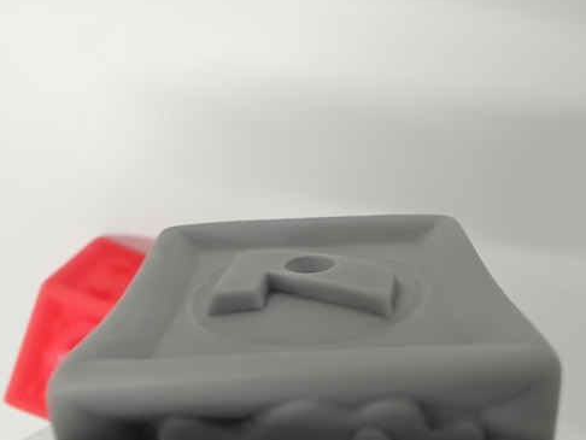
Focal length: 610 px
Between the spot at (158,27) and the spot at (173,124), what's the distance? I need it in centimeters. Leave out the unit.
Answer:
3.9
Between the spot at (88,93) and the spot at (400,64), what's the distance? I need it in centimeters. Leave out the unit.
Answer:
12.8
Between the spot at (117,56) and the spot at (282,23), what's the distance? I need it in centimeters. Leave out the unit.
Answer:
6.8
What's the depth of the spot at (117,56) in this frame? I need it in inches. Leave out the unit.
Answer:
9.9
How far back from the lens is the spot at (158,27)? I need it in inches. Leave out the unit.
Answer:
9.7
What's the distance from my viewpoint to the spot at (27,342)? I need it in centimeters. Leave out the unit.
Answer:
23.3
